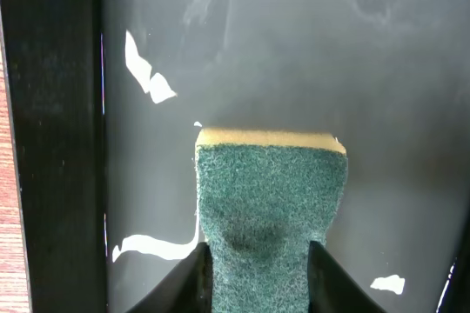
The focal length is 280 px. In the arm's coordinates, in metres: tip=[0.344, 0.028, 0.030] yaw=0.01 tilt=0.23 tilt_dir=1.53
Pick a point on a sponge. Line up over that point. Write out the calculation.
Sponge: pixel (271, 173)
Going straight down, the gripper lands at: (257, 242)
Offset right in the picture ≈ 0.004 m
Offset up in the picture ≈ 0.027 m
Picture right, in the arm's axes = (cos(yaw), sin(yaw)) = (cos(0.01), sin(0.01)) = (1.000, 0.010)
Picture up, in the arm's axes = (-sin(yaw), cos(yaw)) = (-0.010, 1.000)
Move = offset right × picture right + offset up × picture up = 0.004 × (1.000, 0.010) + 0.027 × (-0.010, 1.000) = (0.004, 0.027) m
Target = tip + move = (0.344, 0.028) + (0.004, 0.027) = (0.348, 0.055) m
Distance to move = √(0.004² + 0.027²) = 0.027 m
Lined up to begin with (within 0.02 m)? 0.027 ≥ 0.02, so no
